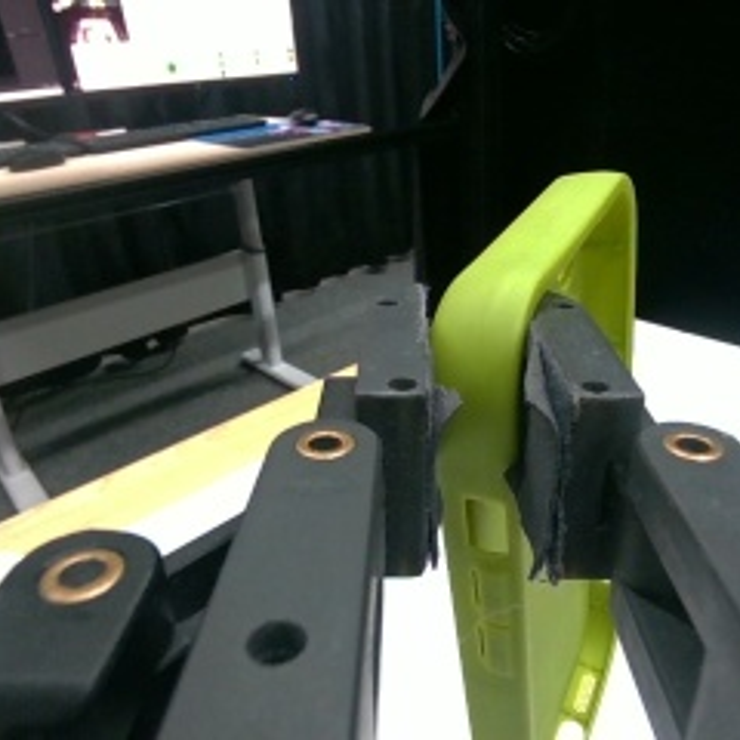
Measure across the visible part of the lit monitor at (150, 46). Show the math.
Physical span ≈ 57.2 cm
Opposite edges: (60, 46), (294, 46)
Span in the image = 294 − 60 = 234 px
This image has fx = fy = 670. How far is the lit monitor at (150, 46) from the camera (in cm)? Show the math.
Distance = focal length × physical span ÷ span in the image = 670 × 57.2 ÷ 234 = 163.8 cm
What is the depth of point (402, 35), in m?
2.480
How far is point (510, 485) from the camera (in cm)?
10.3
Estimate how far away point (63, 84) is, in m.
1.479
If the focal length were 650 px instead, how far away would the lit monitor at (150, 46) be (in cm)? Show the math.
Distance = focal length × physical span ÷ span in the image = 650 × 57.2 ÷ 234 = 158.9 cm
